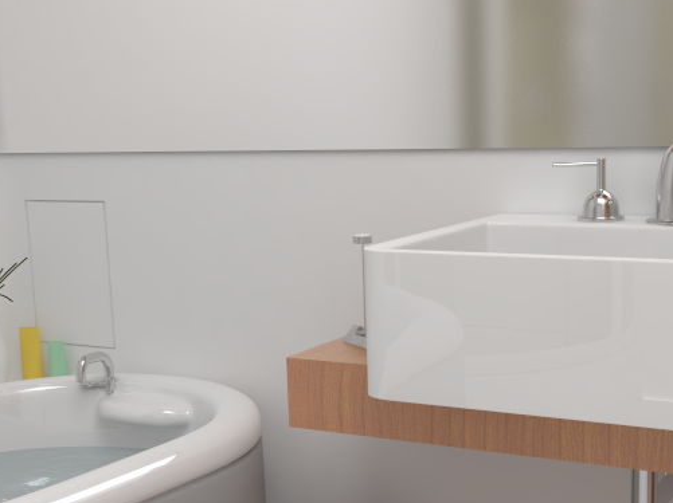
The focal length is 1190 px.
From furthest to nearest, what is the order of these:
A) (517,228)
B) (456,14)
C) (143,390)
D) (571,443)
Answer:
(143,390) → (456,14) → (517,228) → (571,443)

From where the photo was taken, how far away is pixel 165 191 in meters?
2.56

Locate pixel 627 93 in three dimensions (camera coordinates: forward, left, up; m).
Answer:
(2.03, -0.49, 0.27)

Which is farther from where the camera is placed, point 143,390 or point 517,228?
point 143,390

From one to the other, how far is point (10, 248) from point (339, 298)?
0.89m

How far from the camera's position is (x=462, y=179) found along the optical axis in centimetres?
221

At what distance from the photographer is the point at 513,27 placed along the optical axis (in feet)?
6.95

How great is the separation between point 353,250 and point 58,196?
2.52 ft

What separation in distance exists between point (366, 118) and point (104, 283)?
77 centimetres

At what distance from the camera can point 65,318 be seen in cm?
276

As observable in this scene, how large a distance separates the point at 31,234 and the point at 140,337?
1.23 ft

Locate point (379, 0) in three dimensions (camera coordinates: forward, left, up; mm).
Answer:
(2242, -80, 463)

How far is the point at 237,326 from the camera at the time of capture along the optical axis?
251 centimetres

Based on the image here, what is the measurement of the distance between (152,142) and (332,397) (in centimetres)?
83

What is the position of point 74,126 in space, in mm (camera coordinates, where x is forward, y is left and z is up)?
(2654, 575, 272)

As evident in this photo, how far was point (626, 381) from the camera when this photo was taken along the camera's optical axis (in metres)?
1.53

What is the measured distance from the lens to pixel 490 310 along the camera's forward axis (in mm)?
1613

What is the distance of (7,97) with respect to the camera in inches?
108

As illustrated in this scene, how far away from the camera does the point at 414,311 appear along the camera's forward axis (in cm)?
167

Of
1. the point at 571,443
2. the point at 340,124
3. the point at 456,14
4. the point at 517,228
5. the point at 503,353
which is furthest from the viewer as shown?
the point at 340,124

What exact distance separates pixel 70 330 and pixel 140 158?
46cm

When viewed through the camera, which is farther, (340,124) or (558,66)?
(340,124)

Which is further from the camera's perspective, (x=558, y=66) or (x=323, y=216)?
(x=323, y=216)
